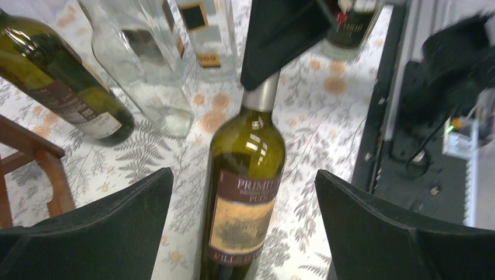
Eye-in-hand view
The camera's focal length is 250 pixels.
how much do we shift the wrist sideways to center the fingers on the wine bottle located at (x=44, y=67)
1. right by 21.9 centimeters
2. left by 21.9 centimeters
2.
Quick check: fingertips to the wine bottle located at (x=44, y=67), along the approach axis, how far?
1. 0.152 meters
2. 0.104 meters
1.
